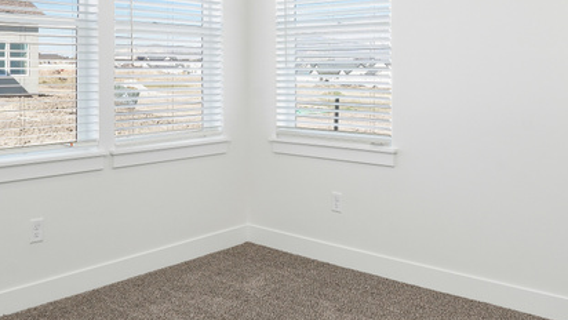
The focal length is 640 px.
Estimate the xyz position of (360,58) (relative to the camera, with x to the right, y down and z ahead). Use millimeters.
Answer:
(465, -636, 3954)

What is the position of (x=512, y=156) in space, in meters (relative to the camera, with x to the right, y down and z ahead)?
(1.17, -0.03, 3.42)

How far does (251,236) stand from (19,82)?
2.03 meters

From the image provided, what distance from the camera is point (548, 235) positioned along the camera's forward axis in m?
3.36

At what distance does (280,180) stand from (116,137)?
1.21m

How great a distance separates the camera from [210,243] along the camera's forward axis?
4375 millimetres

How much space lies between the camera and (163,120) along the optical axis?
4076mm

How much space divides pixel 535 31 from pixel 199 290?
88.6 inches

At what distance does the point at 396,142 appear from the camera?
3851 millimetres

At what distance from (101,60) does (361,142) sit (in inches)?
64.7

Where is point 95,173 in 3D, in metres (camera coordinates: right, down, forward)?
(-1.07, 0.06, 3.64)

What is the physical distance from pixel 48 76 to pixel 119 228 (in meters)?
0.99

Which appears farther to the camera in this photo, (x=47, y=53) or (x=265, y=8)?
(x=265, y=8)

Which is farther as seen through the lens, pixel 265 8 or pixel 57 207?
pixel 265 8

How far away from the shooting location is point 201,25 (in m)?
4.22

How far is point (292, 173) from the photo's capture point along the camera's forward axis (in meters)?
4.39

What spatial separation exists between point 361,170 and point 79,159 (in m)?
1.68

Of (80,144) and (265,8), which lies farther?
(265,8)

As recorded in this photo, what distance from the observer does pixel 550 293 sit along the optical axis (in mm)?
3390

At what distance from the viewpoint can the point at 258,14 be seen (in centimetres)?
439

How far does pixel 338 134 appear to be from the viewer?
13.6 feet
